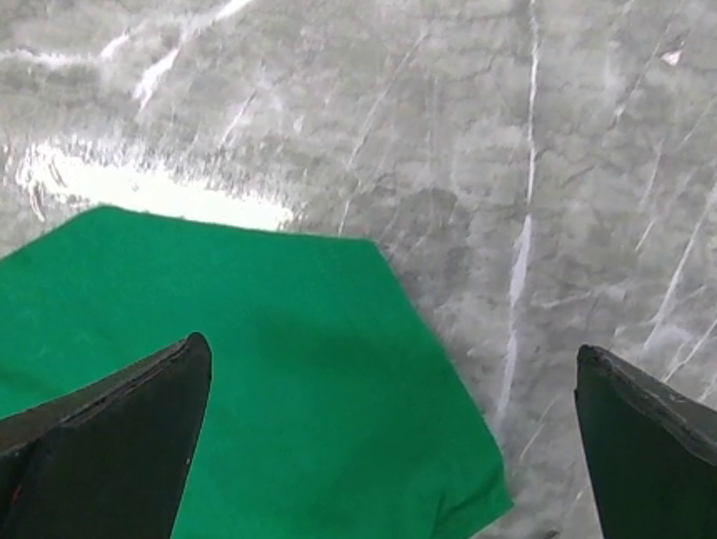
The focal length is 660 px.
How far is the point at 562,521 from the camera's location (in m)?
0.243

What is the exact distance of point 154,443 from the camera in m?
0.122

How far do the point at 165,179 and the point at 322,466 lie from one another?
0.114 meters

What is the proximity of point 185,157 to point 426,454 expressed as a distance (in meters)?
0.134

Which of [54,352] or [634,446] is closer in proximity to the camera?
[634,446]

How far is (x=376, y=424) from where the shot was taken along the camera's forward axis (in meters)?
0.234

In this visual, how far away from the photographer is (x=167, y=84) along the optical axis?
0.747 feet

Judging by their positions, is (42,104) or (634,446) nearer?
(634,446)

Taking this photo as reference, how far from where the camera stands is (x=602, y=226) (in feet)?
0.782

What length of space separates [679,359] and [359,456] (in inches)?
5.06

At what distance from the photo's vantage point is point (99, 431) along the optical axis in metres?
0.103

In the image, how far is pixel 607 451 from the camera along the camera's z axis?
0.121 meters

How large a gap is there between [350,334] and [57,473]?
14.5cm

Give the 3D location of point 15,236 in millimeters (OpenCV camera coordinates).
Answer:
(-114, -11, 227)

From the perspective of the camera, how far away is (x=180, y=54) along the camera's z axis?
0.227m

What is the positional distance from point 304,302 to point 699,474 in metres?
0.163

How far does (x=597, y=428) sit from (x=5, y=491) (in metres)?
0.102

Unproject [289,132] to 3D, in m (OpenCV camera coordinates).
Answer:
(-0.024, -0.047, 0.231)

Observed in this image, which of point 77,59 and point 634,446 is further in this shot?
point 77,59

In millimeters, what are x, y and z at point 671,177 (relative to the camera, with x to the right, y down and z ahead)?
(119, -35, 239)

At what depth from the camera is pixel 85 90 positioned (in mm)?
226
